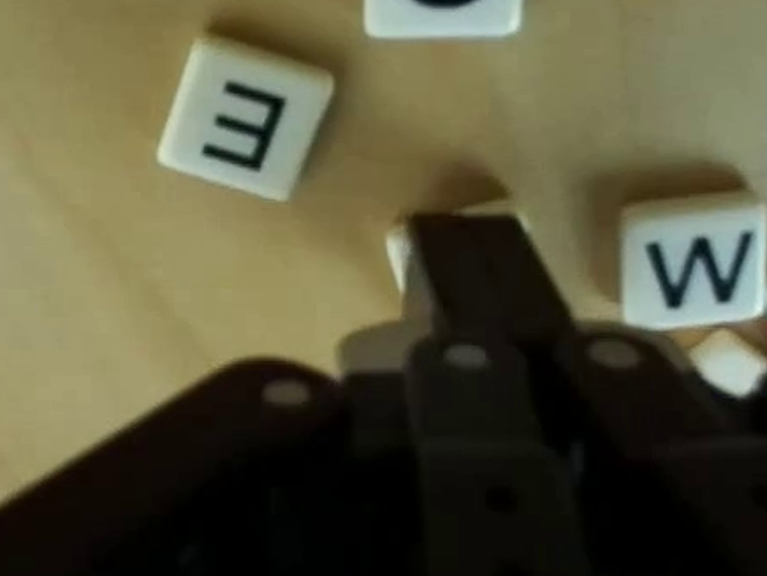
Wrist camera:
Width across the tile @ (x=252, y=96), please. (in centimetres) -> 1.8 centimetres
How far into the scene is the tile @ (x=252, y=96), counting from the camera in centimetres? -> 16.2 centimetres
